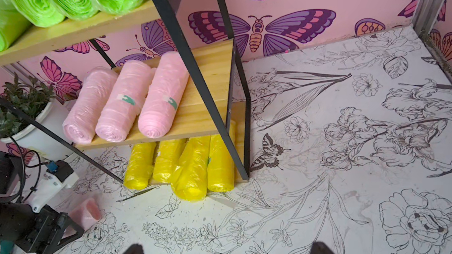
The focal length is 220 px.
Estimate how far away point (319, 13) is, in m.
0.571
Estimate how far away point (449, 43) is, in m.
0.502
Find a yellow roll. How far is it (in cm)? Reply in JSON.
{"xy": [139, 165], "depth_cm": 48.8}
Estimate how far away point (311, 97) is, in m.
0.519
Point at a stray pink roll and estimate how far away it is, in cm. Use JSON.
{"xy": [80, 122], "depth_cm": 36.0}
